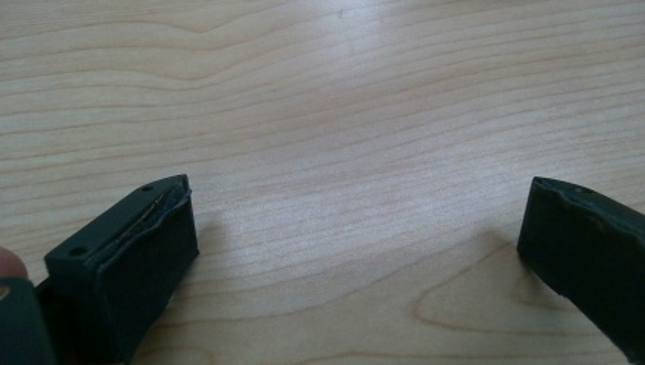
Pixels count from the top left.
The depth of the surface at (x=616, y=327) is 6.3 centimetres.
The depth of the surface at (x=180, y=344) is 8.7 centimetres.
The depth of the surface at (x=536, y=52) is 12.8 centimetres.
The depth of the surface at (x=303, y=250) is 9.7 centimetres.
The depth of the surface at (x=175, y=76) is 12.4 centimetres.
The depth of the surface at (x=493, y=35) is 13.2 centimetres.
